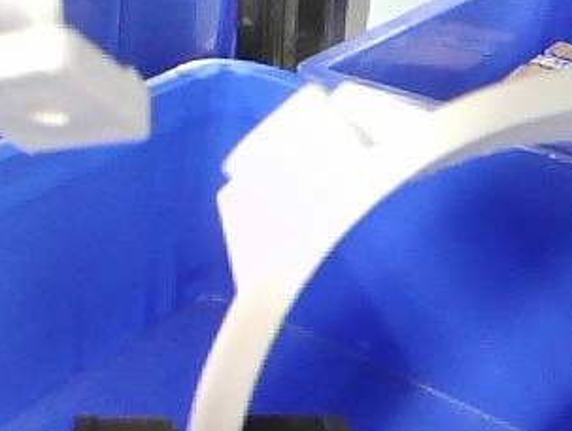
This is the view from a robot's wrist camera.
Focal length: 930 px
1. please estimate depth for the surface at (x=172, y=125)
Approximately 51.3cm.
2. What is the distance between the camera and the surface at (x=567, y=36)?
Its depth is about 88.4cm.
3. the surface at (x=229, y=40) or the surface at (x=353, y=188) nearer to camera
The surface at (x=353, y=188), it seems.
4. If I'm looking through this camera, how far away is the surface at (x=99, y=205)?
Close to 47.9cm.
